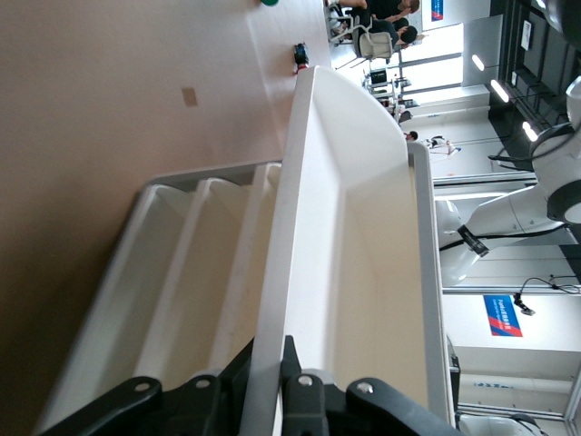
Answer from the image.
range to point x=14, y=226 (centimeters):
25
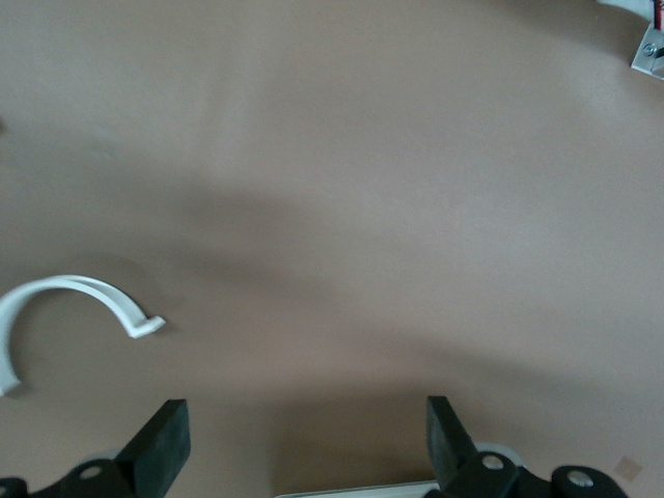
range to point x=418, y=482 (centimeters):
47
